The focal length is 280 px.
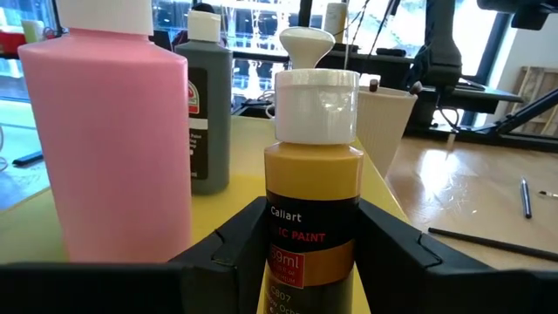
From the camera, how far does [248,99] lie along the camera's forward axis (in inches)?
24.85

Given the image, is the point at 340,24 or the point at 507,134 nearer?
the point at 507,134

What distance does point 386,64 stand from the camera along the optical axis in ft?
3.331

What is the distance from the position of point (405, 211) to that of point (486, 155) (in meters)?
0.315

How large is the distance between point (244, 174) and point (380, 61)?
0.888 meters

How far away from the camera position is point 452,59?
52.2 cm

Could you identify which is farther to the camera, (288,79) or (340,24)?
(340,24)

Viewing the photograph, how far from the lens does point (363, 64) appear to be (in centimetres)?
102.4

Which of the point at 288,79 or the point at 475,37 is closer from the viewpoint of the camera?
the point at 288,79

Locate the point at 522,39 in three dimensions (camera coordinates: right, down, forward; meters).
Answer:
(2.292, -1.141, 2.657)

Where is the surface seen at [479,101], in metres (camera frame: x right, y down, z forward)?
(0.642, -0.189, 0.908)

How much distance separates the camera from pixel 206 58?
0.229 m

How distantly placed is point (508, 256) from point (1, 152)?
2.884 m

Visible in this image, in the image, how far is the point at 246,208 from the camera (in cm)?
9.2

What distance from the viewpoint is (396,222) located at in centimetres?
8.1

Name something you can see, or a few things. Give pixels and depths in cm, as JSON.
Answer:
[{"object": "small ochre paint bottle", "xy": [311, 188], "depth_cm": 8.1}]

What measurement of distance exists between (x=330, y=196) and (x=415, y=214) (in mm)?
233

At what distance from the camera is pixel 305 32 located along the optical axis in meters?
0.440
